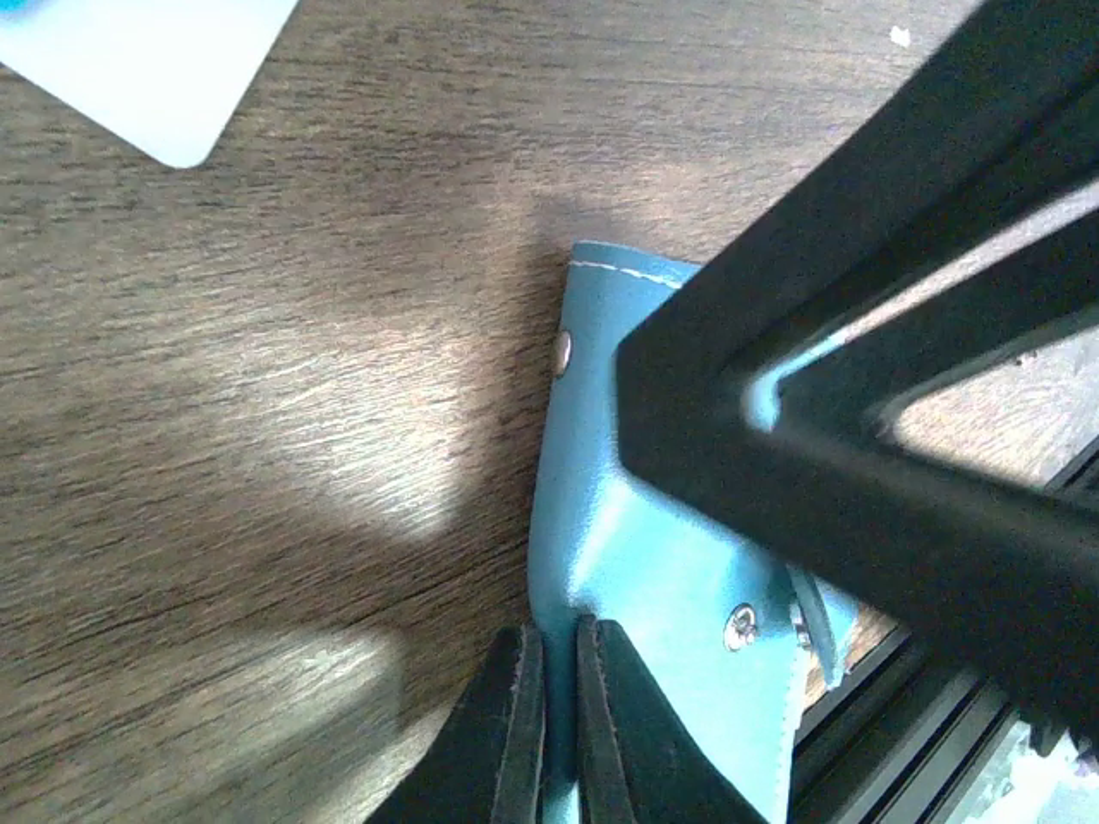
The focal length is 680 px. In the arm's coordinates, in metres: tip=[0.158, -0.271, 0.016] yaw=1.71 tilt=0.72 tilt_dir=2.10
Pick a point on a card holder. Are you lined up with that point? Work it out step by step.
Card holder: pixel (661, 550)
Spot straight below the gripper: (560, 663)
Gap right in the image: about 0.016 m
Gap up in the image: about 0.014 m
Image right, in the arm's axes = (cos(yaw), sin(yaw)) = (cos(1.71), sin(1.71)) = (-0.139, 0.990)
Image up, in the arm's axes = (-sin(yaw), cos(yaw)) = (-0.990, -0.139)
Move = gap right * image right + gap up * image up = 0.016 * (-0.139, 0.990) + 0.014 * (-0.990, -0.139) = (-0.016, 0.014) m
New position = tip + move = (0.158, -0.271) + (-0.016, 0.014) = (0.142, -0.257) m
Distance to move = sqrt((-0.016)^2 + 0.014^2) = 0.021 m
Lined up (within 0.02 m)? 0.021 >= 0.02, so no
